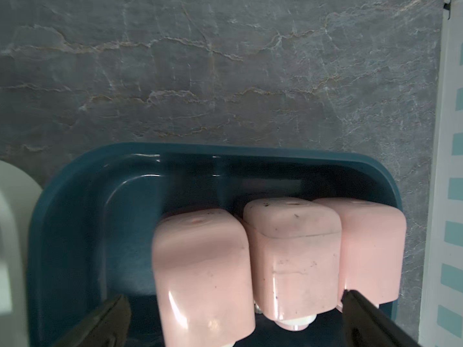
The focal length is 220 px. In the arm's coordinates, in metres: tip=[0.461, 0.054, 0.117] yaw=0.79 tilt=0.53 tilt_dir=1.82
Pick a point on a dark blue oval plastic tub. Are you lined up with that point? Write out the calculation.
Dark blue oval plastic tub: at (101, 207)
Where the gripper would land: (221, 286)
Offset right in the picture ≈ -0.077 m
Offset up in the picture ≈ 0.035 m
Picture right, in the arm's axes = (cos(yaw), sin(yaw)) = (cos(0.79), sin(0.79)) = (0.704, 0.710)
Picture up, in the arm's axes = (-sin(yaw), cos(yaw)) = (-0.710, 0.704)
Move = offset right × picture right + offset up × picture up = -0.077 × (0.704, 0.710) + 0.035 × (-0.710, 0.704) = (-0.079, -0.030) m
Goal = tip + move = (0.461, 0.054) + (-0.079, -0.030) = (0.382, 0.024) m
Length of the move = √((-0.079)² + (-0.030)²) = 0.085 m
Lined up (within 0.02 m)? 0.085 ≥ 0.02, so no
